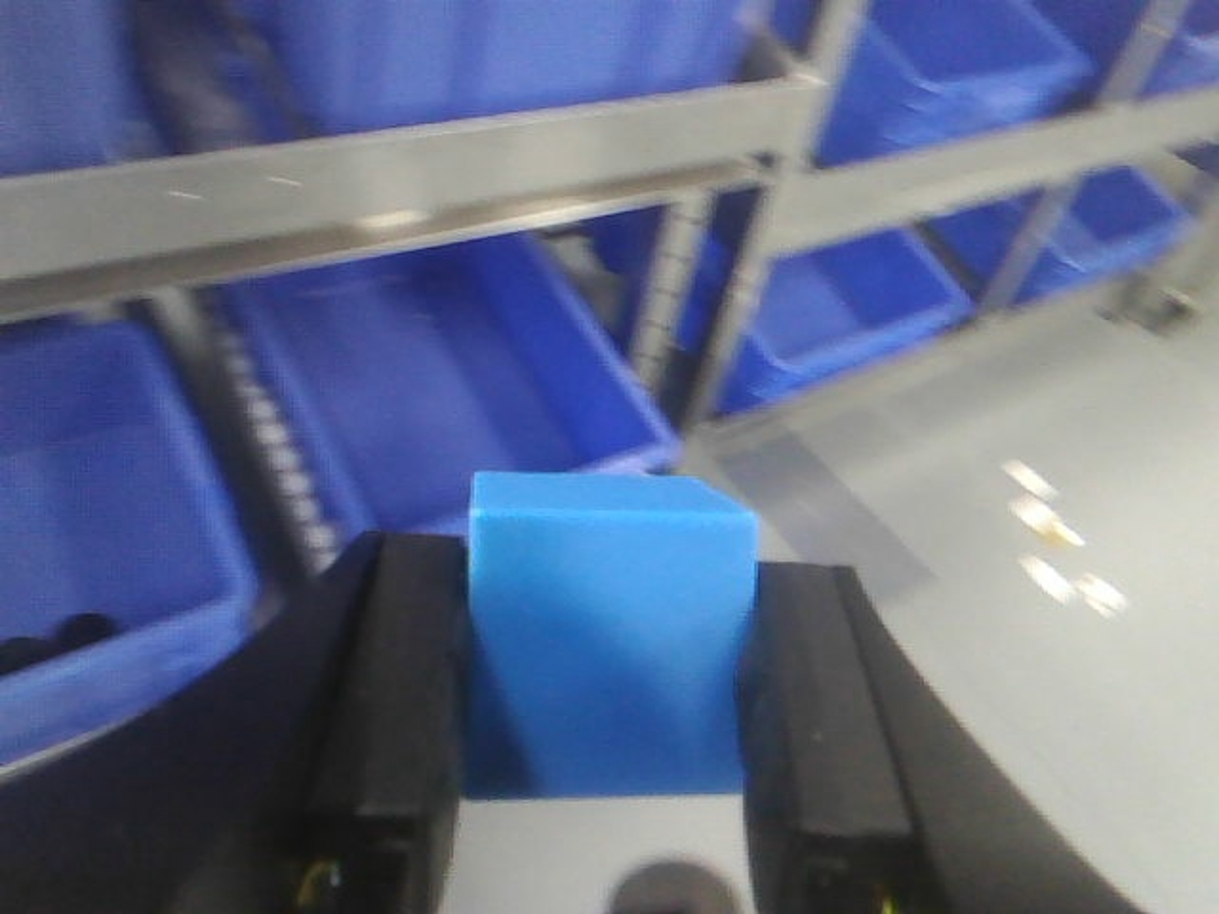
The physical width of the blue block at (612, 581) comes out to 0.031 metres.
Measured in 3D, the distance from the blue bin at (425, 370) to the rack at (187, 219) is 0.578 metres.
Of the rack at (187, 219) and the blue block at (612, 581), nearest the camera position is the blue block.
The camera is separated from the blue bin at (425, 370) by 1.155 metres.
